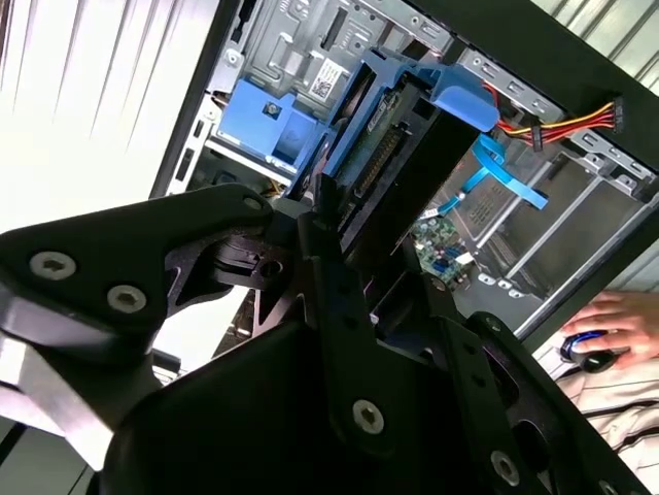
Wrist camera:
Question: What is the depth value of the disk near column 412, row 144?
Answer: 4.6 in

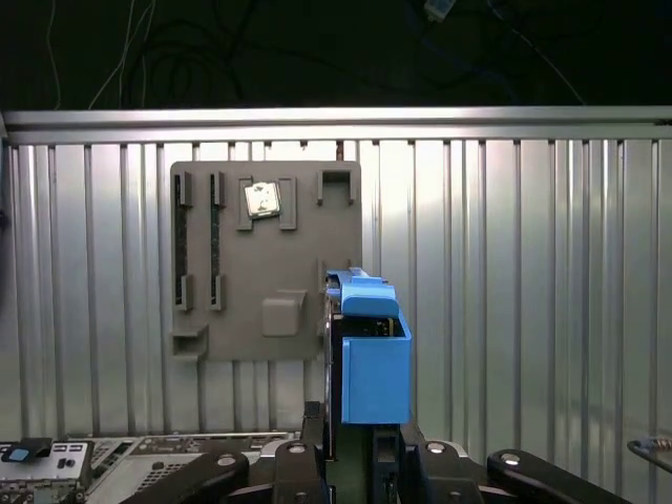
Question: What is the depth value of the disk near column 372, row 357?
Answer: 4.5 in

